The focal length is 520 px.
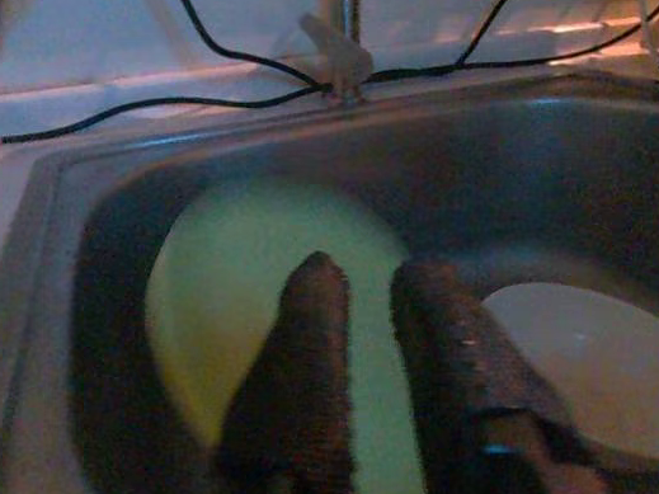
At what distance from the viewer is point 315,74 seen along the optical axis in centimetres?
48.4

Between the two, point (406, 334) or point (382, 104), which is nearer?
point (406, 334)

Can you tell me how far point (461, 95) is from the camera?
1.569 ft

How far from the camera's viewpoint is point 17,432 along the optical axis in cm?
15.9

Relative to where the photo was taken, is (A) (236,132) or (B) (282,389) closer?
(B) (282,389)

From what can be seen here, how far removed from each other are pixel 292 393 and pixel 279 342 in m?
0.01

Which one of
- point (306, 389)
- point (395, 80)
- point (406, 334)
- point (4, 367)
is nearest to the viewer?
point (306, 389)

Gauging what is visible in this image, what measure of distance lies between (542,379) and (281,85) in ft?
1.48

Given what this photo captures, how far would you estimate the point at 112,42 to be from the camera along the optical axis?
1.400 ft

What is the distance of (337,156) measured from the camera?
1.422 feet

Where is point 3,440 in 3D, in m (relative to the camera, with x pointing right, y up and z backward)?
(-0.098, -0.058, -0.156)

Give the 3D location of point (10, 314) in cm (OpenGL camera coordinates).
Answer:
(-13.3, -2.8, -21.6)

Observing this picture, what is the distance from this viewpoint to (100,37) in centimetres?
42.1

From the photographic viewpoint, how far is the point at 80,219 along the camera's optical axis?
0.30 metres

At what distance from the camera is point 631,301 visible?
0.47 metres

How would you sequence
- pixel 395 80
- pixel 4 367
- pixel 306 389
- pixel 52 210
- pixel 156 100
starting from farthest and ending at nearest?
pixel 395 80 > pixel 156 100 > pixel 52 210 > pixel 4 367 > pixel 306 389

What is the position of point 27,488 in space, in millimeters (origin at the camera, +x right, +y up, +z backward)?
(-82, -65, -140)

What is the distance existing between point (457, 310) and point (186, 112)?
16.62 inches

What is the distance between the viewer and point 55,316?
0.709 ft

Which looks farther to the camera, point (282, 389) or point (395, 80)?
point (395, 80)

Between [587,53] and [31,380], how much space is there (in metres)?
0.63

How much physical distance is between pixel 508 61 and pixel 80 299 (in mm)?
506

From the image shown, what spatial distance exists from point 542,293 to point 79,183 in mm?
362
